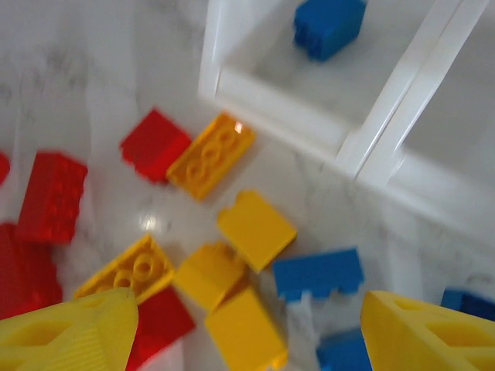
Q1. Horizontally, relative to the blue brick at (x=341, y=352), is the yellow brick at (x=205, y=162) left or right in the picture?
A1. left

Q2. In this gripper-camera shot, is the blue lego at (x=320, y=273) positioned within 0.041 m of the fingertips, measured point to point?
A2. Nope.

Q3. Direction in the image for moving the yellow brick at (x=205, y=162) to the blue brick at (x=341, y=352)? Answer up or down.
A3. down

